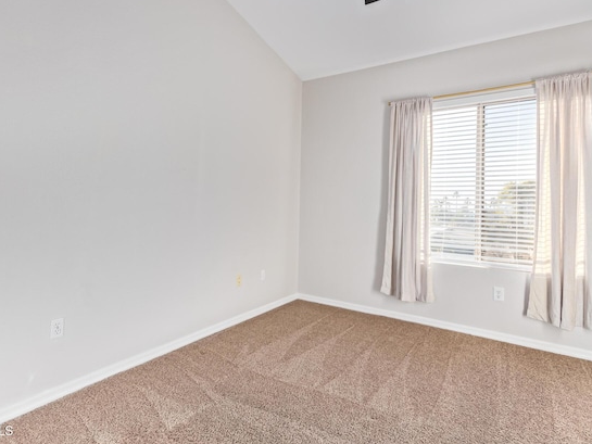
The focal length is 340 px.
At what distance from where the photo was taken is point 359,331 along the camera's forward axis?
10.8 ft

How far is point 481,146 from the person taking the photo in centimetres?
333

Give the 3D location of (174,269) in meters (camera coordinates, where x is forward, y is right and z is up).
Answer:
(2.76, -0.99, -0.39)

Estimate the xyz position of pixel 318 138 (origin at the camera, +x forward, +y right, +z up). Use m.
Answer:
(4.24, 0.28, 1.03)

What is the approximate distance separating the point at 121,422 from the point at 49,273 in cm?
95

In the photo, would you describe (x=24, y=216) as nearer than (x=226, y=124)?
Yes

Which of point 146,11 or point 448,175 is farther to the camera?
point 448,175

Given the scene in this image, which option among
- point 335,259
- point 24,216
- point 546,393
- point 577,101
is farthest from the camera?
point 335,259

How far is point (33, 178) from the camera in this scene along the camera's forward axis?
6.18ft

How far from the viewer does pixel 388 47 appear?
351 centimetres

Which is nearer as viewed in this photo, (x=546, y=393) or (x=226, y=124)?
(x=546, y=393)

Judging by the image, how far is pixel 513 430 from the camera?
187cm

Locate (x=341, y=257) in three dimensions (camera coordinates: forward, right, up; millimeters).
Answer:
(4088, 534, -423)

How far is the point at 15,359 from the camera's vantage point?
72.6 inches

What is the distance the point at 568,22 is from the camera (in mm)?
2897

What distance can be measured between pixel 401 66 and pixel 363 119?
651mm

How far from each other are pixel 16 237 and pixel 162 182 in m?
1.02

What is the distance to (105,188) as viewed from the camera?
2259 millimetres

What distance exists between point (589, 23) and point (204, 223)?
357 cm

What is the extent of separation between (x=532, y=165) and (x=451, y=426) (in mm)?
2363

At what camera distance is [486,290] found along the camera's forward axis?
129 inches

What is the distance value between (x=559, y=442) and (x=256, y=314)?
2.59 metres

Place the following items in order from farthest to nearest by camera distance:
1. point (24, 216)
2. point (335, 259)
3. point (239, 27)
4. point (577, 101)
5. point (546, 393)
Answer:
1. point (335, 259)
2. point (239, 27)
3. point (577, 101)
4. point (546, 393)
5. point (24, 216)
